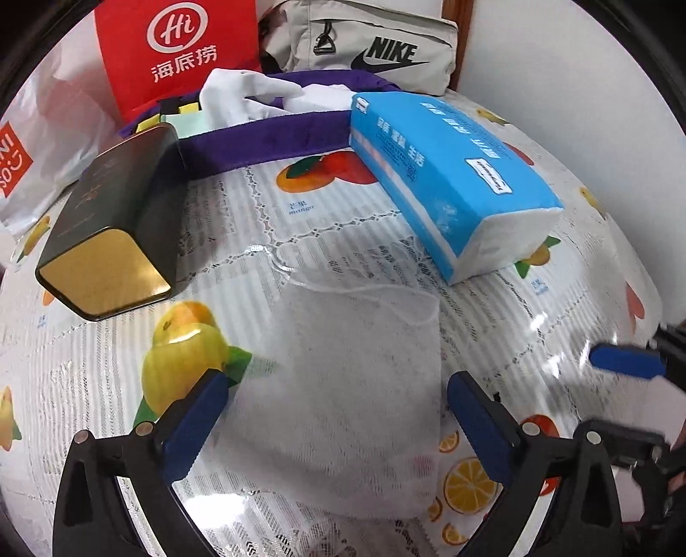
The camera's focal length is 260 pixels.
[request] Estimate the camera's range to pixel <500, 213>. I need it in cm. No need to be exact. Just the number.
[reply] 10
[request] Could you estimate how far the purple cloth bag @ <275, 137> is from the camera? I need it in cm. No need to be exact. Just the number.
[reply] 18
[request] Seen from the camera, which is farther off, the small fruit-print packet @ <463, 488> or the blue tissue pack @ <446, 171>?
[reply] blue tissue pack
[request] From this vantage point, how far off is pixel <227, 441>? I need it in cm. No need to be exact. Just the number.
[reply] 10
